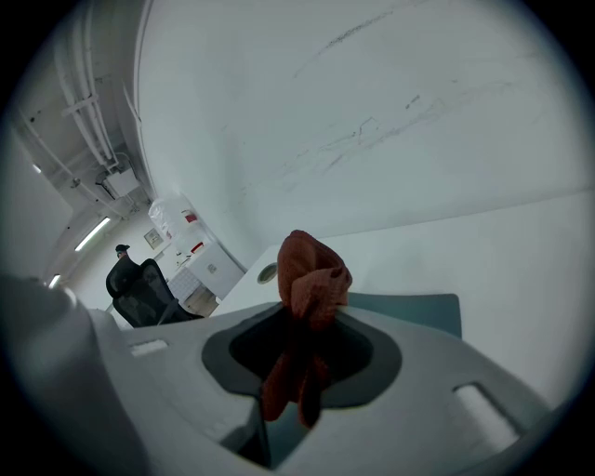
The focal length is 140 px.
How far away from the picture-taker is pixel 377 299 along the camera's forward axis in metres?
0.135

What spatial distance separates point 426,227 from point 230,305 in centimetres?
43.9

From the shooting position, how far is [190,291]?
2221mm

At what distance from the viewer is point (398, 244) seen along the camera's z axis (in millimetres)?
192

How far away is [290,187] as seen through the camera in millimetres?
319

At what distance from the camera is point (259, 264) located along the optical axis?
40.7 centimetres

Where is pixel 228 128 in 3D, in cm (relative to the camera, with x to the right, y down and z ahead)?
(-18.5, -28.5, 30.1)

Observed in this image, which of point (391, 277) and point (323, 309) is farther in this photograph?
point (391, 277)

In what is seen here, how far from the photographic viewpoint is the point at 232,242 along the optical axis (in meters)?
0.798

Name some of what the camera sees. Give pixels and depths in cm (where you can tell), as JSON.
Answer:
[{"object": "notebook", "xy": [419, 311], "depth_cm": 9.7}, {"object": "cloth", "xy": [310, 274]}]

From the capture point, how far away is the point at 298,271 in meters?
0.108

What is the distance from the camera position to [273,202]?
0.380m

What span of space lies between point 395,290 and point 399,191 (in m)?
0.157

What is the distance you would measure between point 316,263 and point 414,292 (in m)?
0.125

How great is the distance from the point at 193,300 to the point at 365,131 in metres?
3.943

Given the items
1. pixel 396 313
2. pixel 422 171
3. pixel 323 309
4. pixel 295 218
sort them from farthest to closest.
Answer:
pixel 295 218 > pixel 422 171 > pixel 396 313 > pixel 323 309

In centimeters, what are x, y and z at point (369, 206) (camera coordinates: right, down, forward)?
(13.4, -5.3, 24.2)
